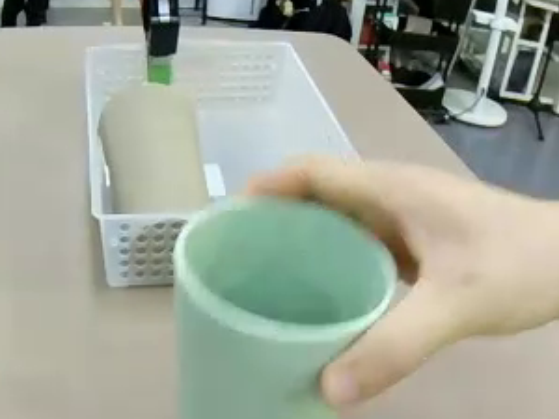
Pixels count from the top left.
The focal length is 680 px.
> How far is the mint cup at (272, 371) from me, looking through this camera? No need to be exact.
24 centimetres
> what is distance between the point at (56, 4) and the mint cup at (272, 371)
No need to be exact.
394 centimetres
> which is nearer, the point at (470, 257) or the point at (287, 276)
The point at (470, 257)
